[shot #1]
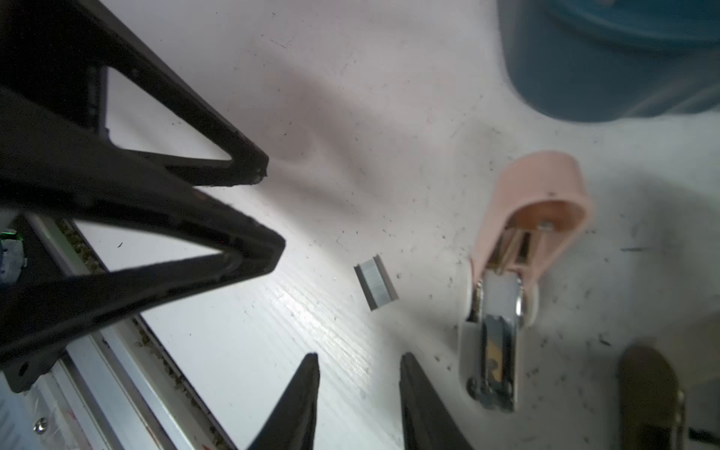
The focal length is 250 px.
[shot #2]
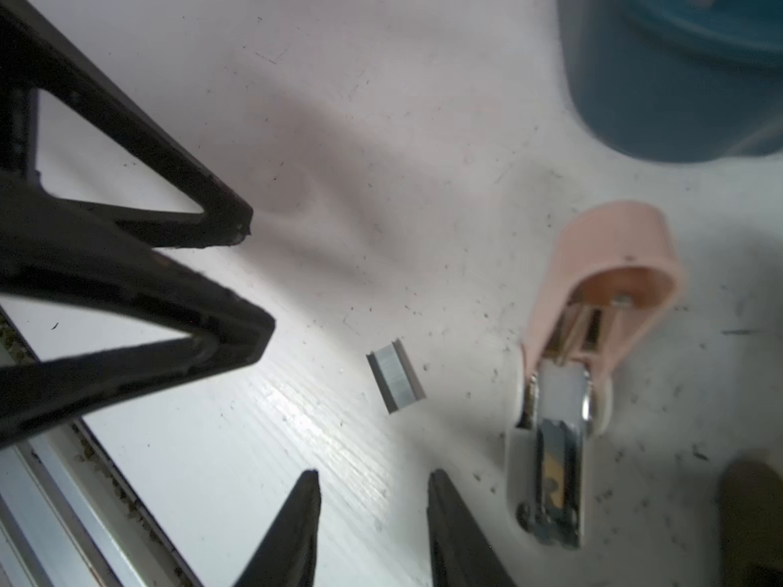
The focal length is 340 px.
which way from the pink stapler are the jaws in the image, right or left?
left
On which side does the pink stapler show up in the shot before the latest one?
right
